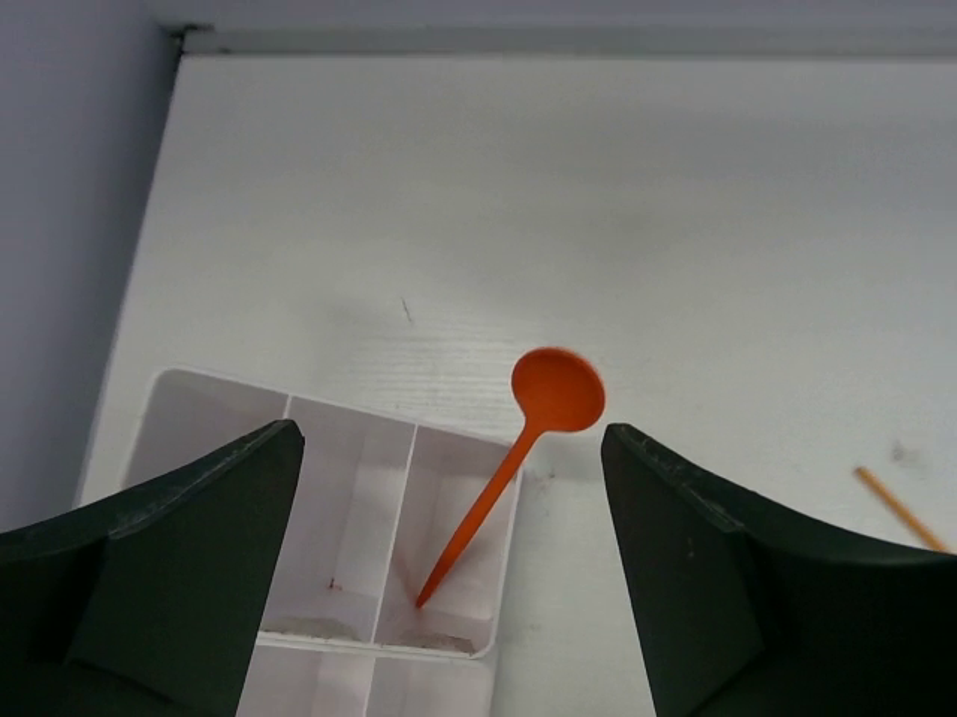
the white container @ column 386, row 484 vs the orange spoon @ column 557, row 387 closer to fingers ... The orange spoon
